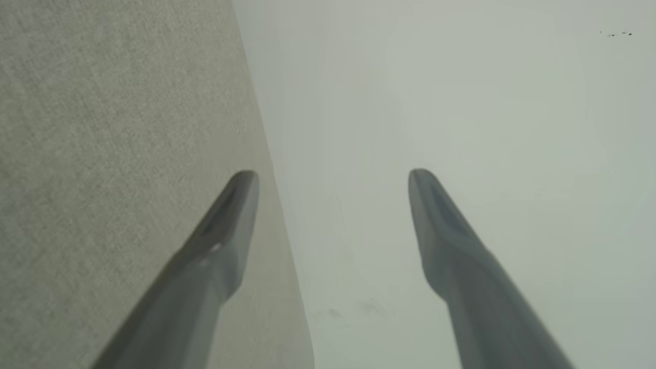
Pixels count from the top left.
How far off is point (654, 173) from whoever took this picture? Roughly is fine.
Relative to the camera, point (654, 173) sits at a depth of 63 cm.

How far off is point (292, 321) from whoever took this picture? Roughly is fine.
Relative to the camera, point (292, 321) sits at a depth of 48 cm.

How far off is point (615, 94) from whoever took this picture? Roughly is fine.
Relative to the camera, point (615, 94) sits at a depth of 56 cm.

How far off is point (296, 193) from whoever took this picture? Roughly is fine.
Relative to the camera, point (296, 193) sits at a depth of 75 cm.

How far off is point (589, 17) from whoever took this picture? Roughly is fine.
Relative to the camera, point (589, 17) sits at a depth of 50 cm.

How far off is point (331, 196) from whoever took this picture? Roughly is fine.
Relative to the camera, point (331, 196) sits at a depth of 74 cm.

